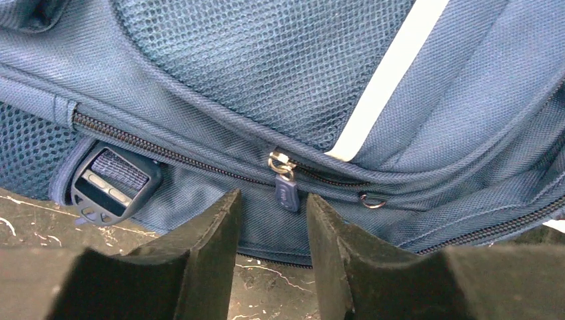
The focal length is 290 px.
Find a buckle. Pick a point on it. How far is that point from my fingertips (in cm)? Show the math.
Where the fingertips would meet: pixel (272, 197), depth ≈ 14.9 cm
Buckle: pixel (118, 177), depth ≈ 13.3 cm
Ahead = object depth − fingertip depth = 13.3 − 14.9 = -1.6 cm
Right of the fingertips ≈ -7.1 cm
Down from the fingertips ≈ -1.1 cm
Total distance = √(ahead² + right² + down²) = √((-1.6)² + (-7.1)² + (-1.1)²) = 7.4 cm
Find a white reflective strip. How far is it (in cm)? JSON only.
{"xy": [348, 141], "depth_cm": 11.0}
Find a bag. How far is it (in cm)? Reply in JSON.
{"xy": [391, 97], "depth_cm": 10.5}
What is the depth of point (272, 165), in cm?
11.7
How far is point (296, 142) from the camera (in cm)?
10.8
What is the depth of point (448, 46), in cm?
10.4
